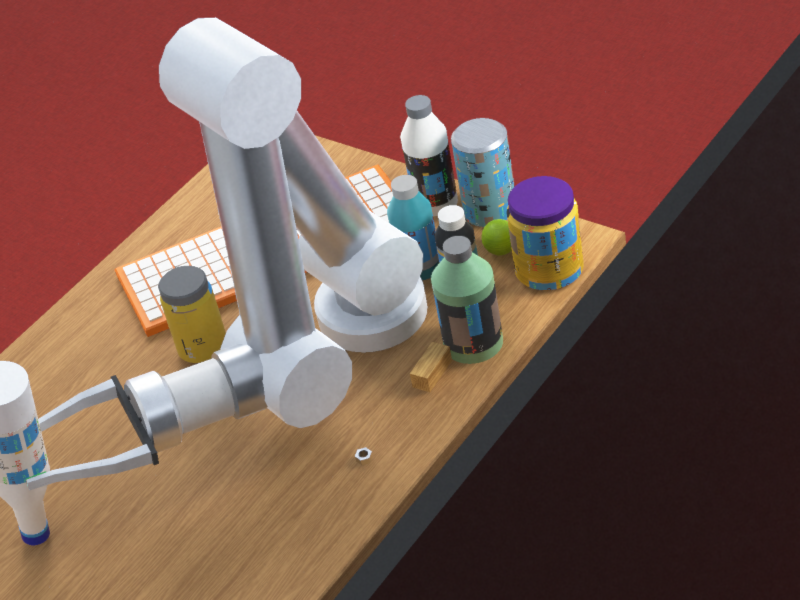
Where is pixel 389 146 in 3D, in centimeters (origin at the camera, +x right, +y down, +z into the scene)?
(-2.3, -33.1, 371.7)

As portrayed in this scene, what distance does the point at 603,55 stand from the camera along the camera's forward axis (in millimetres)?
3843

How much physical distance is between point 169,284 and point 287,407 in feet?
0.79

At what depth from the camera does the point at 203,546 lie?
70.06 inches

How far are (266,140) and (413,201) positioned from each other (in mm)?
316

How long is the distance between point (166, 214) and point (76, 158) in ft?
5.67

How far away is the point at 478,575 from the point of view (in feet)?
4.02

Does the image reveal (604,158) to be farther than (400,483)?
Yes

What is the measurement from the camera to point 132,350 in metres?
2.02

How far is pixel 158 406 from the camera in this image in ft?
5.73

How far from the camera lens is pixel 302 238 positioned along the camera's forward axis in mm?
1933

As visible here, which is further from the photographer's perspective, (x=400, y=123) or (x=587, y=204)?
(x=400, y=123)

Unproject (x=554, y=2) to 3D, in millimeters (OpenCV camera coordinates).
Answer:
(362, -696, 4029)

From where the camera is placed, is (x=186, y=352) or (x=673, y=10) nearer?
(x=186, y=352)

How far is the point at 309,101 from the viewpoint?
3.89 m

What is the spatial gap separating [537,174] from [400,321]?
1682 mm

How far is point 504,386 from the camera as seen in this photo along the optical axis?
1901 millimetres
